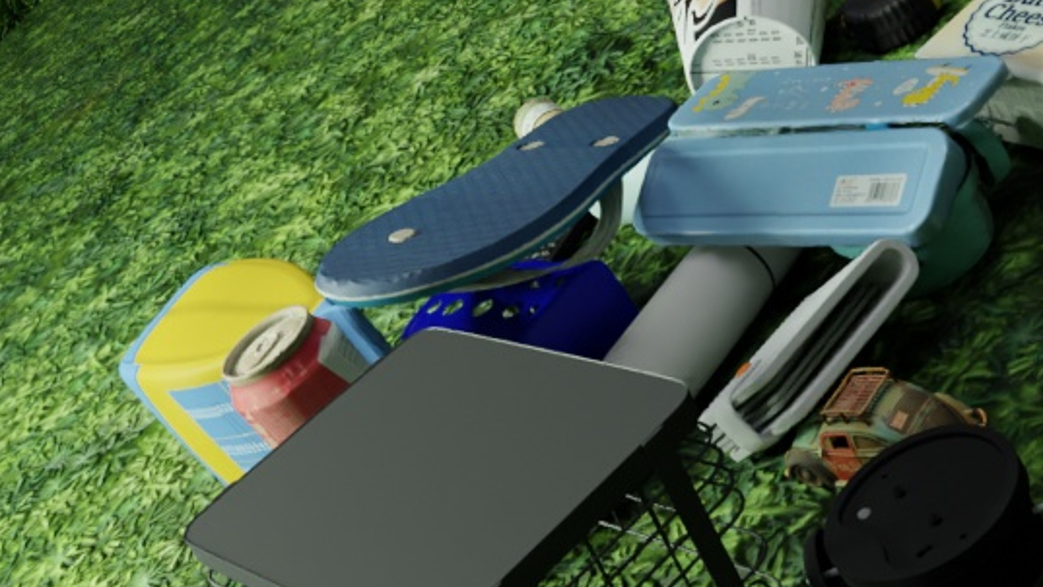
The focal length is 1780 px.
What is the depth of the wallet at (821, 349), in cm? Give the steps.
Opposite edges: (906, 245), (723, 450)
Physical span across the view ≈ 13.8 cm
Span in pixels = √((906 - 723)² + (450 - 245)²) = 275 px
Depth = focal length × physical span / span in pixels = 1780 × 13.8 / 275 = 89.3 cm
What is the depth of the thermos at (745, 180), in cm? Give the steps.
Opposite edges: (634, 194), (894, 185)
Physical span across the view ≈ 16.2 cm
Span in pixels = √((894 - 634)² + (194 - 185)²) = 260 px
Depth = focal length × physical span / span in pixels = 1780 × 16.2 / 260 = 110.9 cm
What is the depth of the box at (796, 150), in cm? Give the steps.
Opposite edges: (634, 226), (1005, 69)
Physical span across the view ≈ 21.7 cm
Span in pixels = √((1005 - 634)² + (226 - 69)²) = 403 px
Depth = focal length × physical span / span in pixels = 1780 × 21.7 / 403 = 95.8 cm
